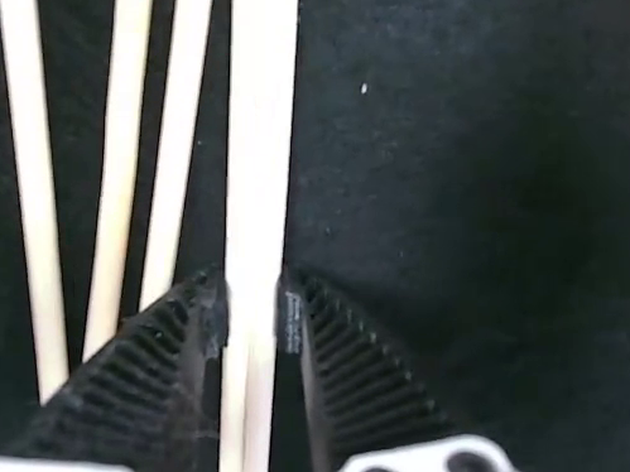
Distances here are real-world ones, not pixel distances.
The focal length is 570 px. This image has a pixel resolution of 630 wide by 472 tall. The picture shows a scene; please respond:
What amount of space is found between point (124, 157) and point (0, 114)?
23 millimetres

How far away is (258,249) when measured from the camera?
11.4cm

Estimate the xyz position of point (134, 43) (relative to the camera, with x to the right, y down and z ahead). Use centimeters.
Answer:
(-3.1, -3.4, 9.7)

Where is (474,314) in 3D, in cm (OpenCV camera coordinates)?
(3.3, 1.6, 12.2)

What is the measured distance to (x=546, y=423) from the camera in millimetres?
135

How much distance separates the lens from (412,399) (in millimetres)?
93

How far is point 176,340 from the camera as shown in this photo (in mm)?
101

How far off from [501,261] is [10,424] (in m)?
0.11

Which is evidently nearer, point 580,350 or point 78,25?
point 78,25

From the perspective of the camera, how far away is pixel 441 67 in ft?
0.33

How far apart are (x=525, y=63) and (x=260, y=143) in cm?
4.9

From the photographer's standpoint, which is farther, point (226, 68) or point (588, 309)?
point (588, 309)

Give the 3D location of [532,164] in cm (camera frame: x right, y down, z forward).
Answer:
(4.1, -1.3, 11.0)

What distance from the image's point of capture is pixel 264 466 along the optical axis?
13.3 centimetres

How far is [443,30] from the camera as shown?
3.90 inches

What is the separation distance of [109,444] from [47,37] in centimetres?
6.8

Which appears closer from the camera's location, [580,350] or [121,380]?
[121,380]

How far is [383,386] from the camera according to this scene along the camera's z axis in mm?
96

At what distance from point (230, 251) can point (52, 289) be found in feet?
0.12

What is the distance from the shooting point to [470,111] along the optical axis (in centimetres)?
10.5

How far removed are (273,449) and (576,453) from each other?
0.07m
